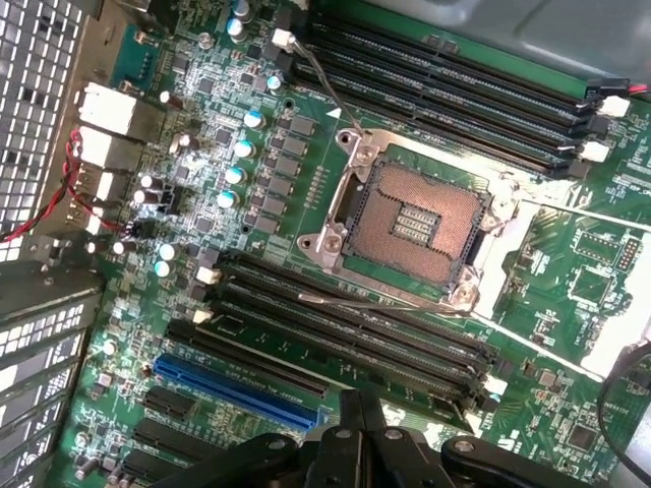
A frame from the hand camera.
Give me the direct distance from the motherboard at 254,154 to point 28,193. No need to be exact.
10 cm
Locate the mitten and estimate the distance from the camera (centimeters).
not in frame
